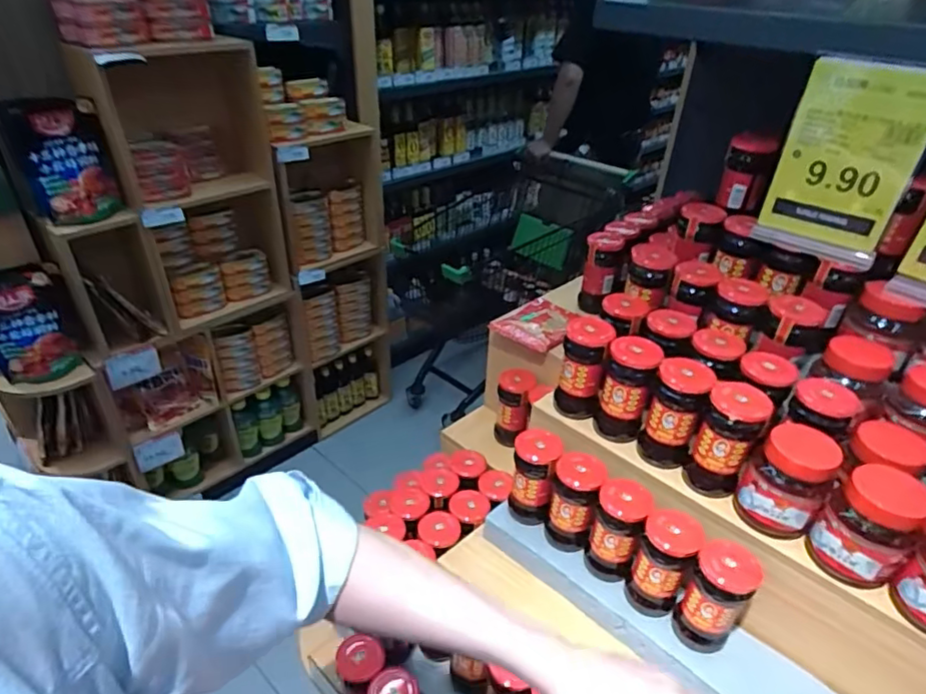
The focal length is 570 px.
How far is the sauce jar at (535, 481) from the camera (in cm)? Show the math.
Endpoints: (543, 429), (519, 518)
True span ≈ 13.4 cm
Span in pixels = √((543 − 519)² + (518 − 429)²) = 92 px
Depth = focal length × true span / span in pixels = 570 × 13.4 / 92 = 83.0 cm
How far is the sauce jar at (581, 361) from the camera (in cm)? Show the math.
Endpoints: (595, 316), (566, 417)
True span ≈ 14.9 cm
Span in pixels = √((595 − 566)² + (417 − 316)²) = 105 px
Depth = focal length × true span / span in pixels = 570 × 14.9 / 105 = 80.9 cm
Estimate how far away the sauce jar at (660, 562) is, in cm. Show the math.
Endpoints: (684, 512), (637, 609)
True span ≈ 13.7 cm
Span in pixels = √((684 − 637)² + (609 − 512)²) = 108 px
Depth = focal length × true span / span in pixels = 570 × 13.7 / 108 = 72.3 cm
